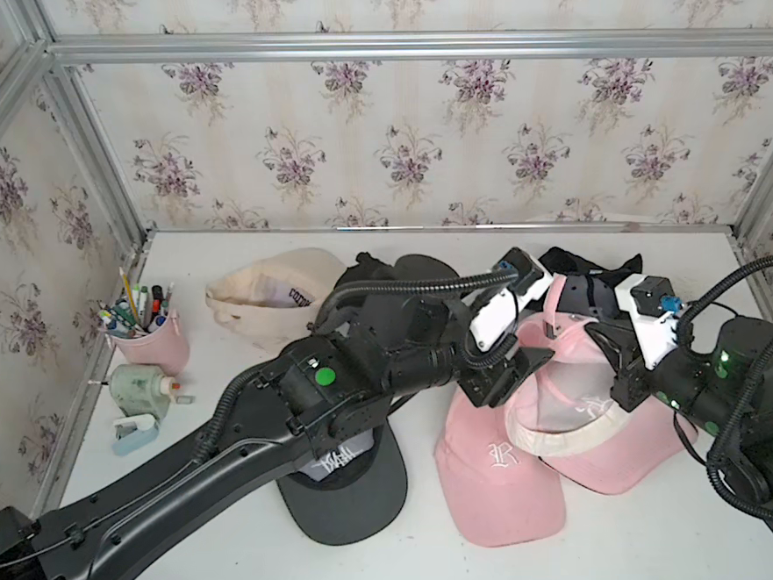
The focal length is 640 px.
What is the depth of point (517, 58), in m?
1.033
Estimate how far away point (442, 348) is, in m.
0.558
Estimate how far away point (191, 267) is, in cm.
119.2
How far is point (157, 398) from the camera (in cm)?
94.4
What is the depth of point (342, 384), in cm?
47.9
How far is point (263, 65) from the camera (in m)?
1.035
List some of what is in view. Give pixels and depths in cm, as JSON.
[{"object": "pink pen cup", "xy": [140, 323], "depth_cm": 99.0}, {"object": "small blue white object", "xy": [129, 433], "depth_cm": 94.5}, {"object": "green tape dispenser", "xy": [140, 390], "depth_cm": 92.5}]
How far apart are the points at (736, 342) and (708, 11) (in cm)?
64.7
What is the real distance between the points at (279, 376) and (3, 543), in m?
0.200
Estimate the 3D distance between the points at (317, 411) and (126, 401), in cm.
58.8
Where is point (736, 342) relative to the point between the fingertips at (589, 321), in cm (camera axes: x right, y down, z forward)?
8.1, 1.0, -18.3
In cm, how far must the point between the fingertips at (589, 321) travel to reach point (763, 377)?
22.8
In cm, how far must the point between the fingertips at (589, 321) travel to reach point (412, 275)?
32.0
